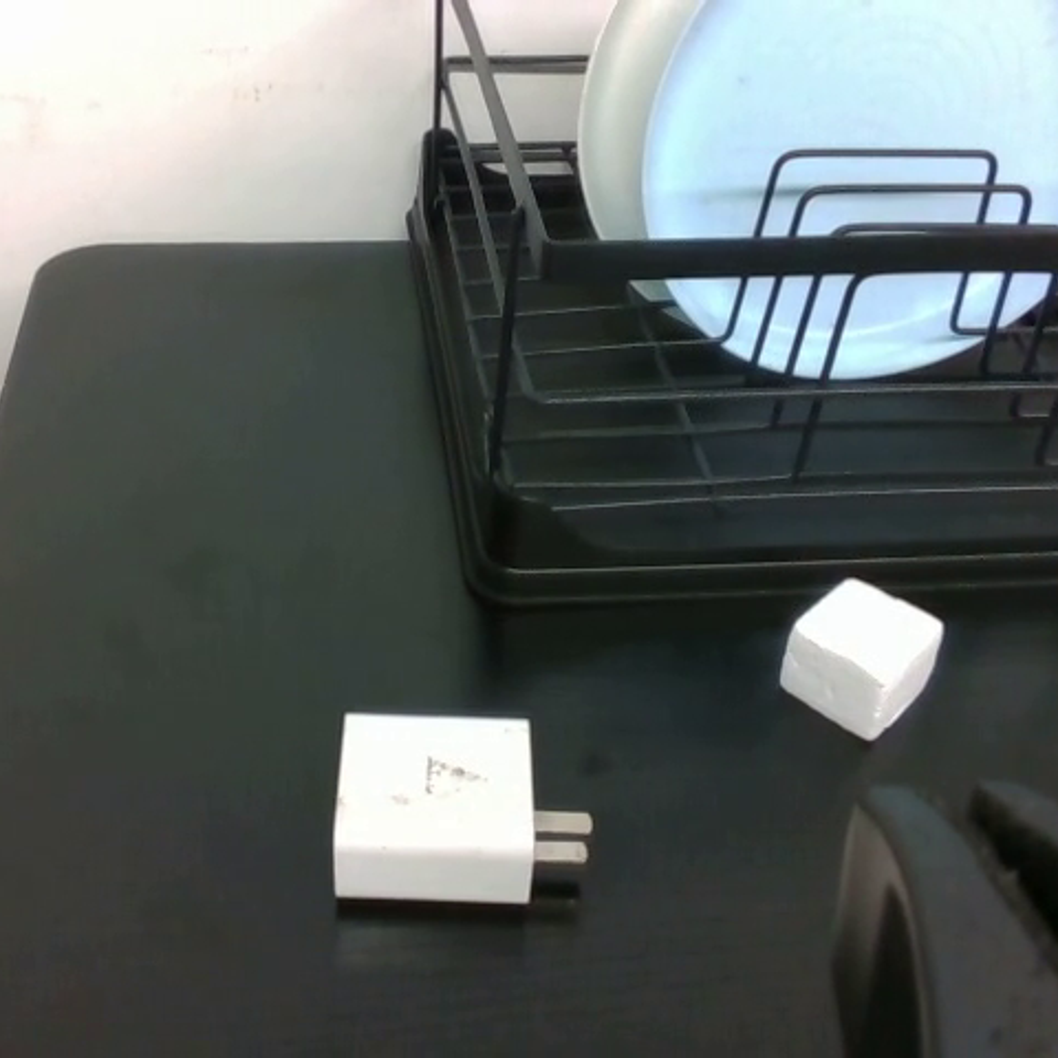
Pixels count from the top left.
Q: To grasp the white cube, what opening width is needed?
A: 4.5 centimetres
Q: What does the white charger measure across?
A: 6.8 centimetres
